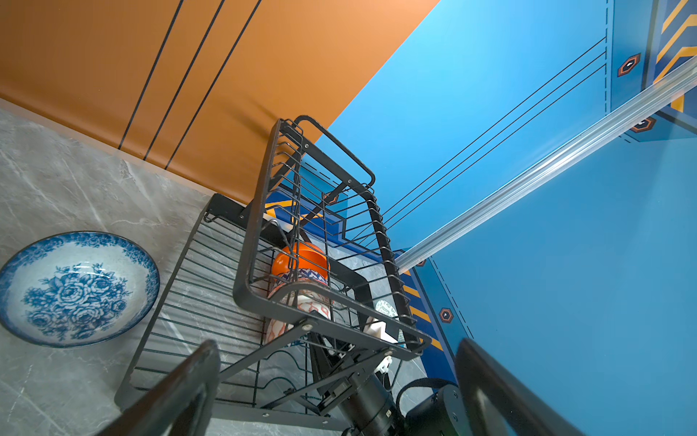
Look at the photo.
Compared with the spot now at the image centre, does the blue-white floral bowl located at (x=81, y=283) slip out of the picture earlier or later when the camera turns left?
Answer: later
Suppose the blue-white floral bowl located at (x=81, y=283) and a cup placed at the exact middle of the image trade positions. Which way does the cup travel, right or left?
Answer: left
